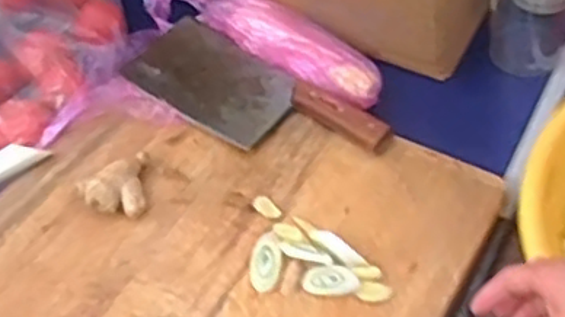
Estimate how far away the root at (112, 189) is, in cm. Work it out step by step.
Opposite edges: (77, 185), (144, 186)
Actual size ~ 6.4 cm
Apparent size = sqrt((144 - 77)**2 + (186 - 185)**2) = 67 px
Focal length ~ 820 px
Depth = focal length * actual size / apparent size = 820 * 6.4 / 67 = 78.3 cm
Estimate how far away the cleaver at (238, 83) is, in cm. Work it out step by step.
Opposite edges: (160, 34), (373, 150)
Actual size ~ 25.6 cm
Apparent size = sqrt((373 - 160)**2 + (150 - 34)**2) = 243 px
Depth = focal length * actual size / apparent size = 820 * 25.6 / 243 = 86.4 cm
